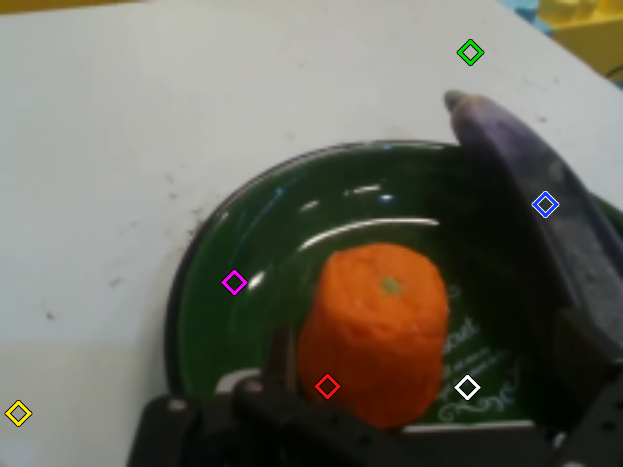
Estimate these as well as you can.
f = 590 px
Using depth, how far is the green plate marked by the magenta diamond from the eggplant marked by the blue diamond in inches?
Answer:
5.4 inches.
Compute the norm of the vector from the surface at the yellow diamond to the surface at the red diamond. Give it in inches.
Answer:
4.5 inches.
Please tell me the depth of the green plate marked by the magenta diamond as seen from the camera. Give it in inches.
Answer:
10.0 inches.
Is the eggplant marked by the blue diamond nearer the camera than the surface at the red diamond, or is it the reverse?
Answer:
The surface at the red diamond.
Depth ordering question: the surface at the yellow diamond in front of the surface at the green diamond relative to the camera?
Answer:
Yep.
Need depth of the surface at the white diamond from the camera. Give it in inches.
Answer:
9.6 inches.
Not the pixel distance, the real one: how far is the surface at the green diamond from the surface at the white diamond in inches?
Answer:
12.0 inches.
